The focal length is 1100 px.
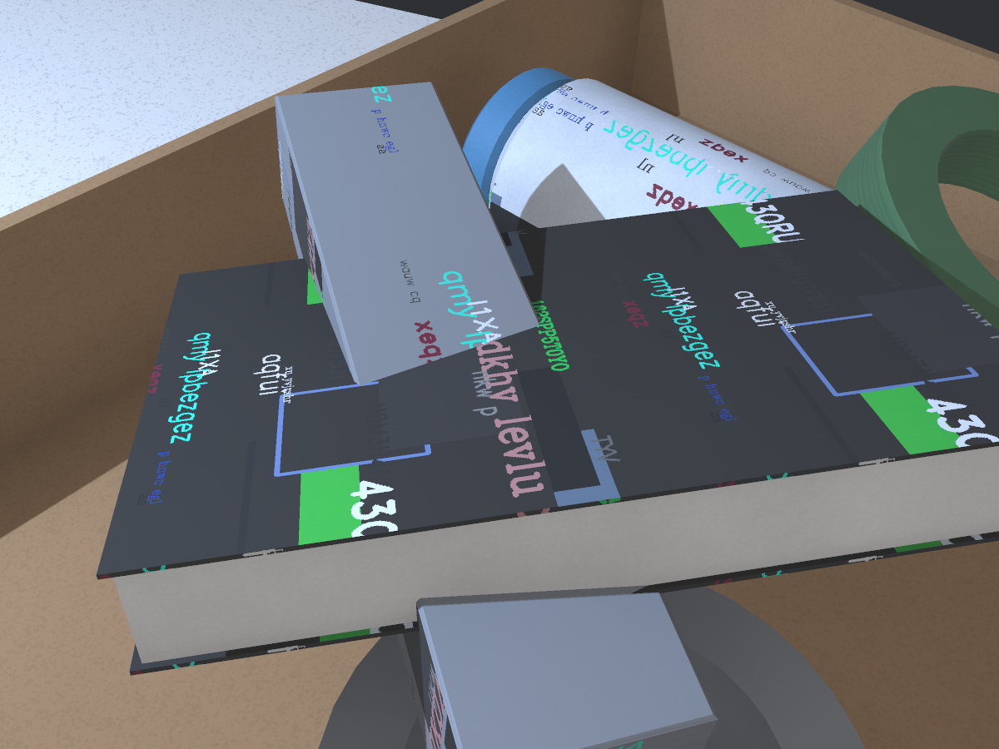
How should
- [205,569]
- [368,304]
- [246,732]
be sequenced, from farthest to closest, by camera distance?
1. [246,732]
2. [368,304]
3. [205,569]

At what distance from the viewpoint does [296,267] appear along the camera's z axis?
28.5 cm

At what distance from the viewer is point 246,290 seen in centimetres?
27.5

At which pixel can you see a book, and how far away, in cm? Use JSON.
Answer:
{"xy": [556, 434], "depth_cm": 20.9}

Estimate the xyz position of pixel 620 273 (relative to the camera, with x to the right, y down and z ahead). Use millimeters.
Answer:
(29, -24, 267)

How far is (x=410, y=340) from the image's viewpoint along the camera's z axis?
24.0 centimetres

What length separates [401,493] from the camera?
0.196 meters

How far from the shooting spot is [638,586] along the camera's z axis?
20.3 centimetres

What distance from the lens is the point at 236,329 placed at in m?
0.257

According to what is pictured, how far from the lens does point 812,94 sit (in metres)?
0.434

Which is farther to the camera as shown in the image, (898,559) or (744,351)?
(898,559)

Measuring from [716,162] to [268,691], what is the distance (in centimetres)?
19.7

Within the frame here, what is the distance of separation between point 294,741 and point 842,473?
149 mm

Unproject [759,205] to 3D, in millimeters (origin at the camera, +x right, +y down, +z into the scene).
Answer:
(70, -46, 296)

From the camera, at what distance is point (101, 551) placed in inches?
11.99

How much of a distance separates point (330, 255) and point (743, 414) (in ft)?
0.342

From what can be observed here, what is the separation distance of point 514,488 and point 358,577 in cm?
3.1

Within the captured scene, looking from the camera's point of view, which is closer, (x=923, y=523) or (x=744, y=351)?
(x=923, y=523)
